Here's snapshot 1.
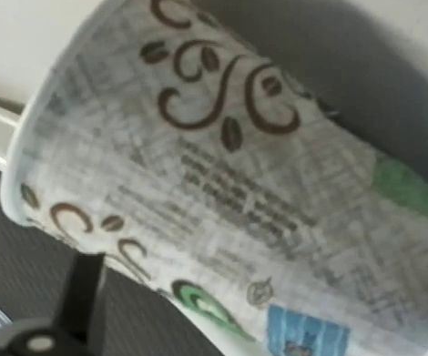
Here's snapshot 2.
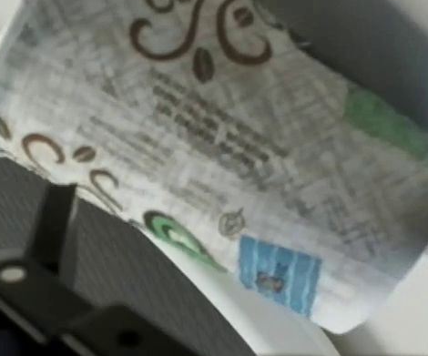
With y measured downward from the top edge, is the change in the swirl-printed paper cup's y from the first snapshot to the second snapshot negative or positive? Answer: negative
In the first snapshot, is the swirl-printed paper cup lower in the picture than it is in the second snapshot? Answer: yes
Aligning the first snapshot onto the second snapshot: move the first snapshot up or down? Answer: up
